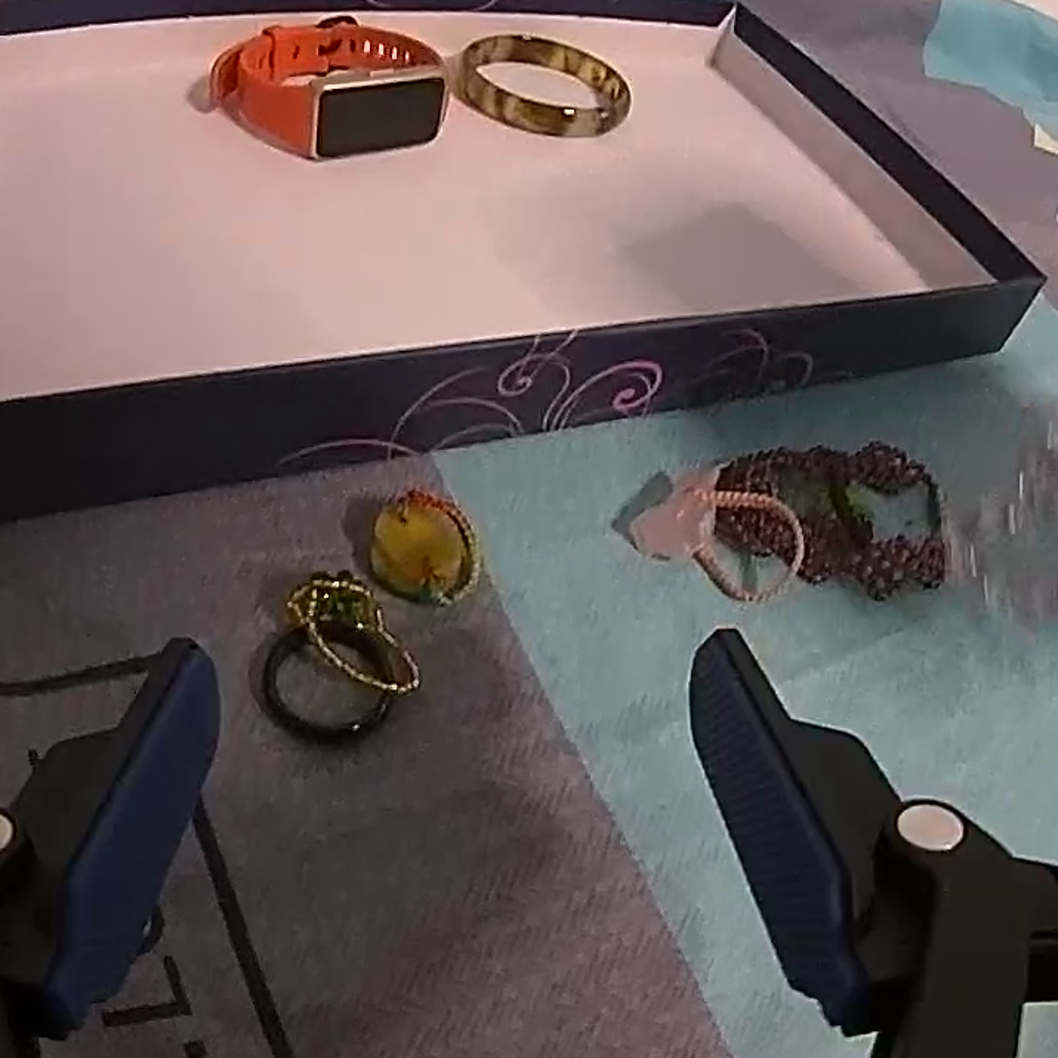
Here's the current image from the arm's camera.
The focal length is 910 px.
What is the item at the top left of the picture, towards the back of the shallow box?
An orange smartwatch

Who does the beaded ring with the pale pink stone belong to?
I can't tell from the photo who owns it.

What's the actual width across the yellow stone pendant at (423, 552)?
2.3 cm

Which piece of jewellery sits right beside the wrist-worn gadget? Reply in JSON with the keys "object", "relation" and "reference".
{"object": "mottled brown and cream bangle", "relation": "next to", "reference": "wrist-worn gadget"}

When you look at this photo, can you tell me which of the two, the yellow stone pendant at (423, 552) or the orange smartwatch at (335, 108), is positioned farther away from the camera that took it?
the orange smartwatch

